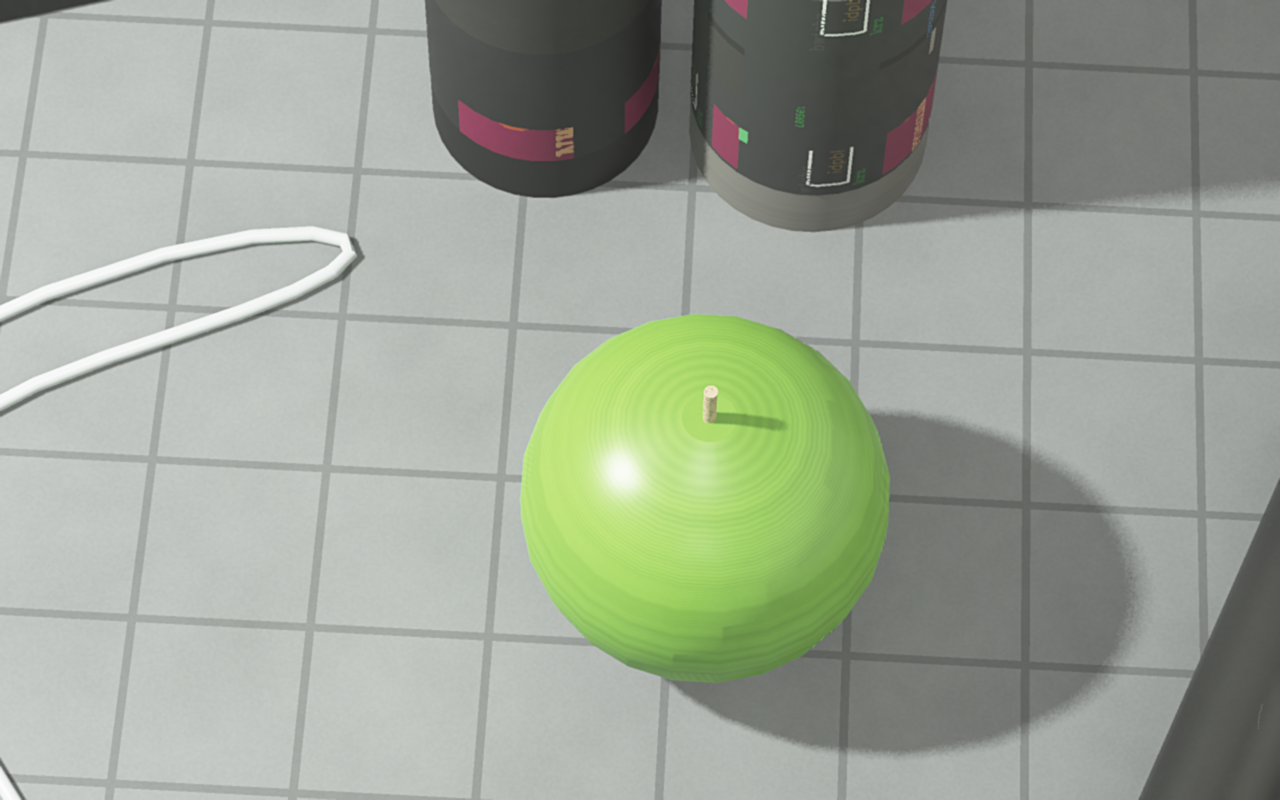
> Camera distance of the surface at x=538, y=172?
It's 80.3cm away.
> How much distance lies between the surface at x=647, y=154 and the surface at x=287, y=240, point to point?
7.9cm or so.
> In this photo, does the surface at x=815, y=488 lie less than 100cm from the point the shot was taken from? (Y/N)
Y
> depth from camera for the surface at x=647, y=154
The surface at x=647, y=154 sits about 81.8cm away.
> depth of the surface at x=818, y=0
It's roughly 73.3cm from the lens.
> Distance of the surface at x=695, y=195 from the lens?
Roughly 81.3cm from the viewpoint.
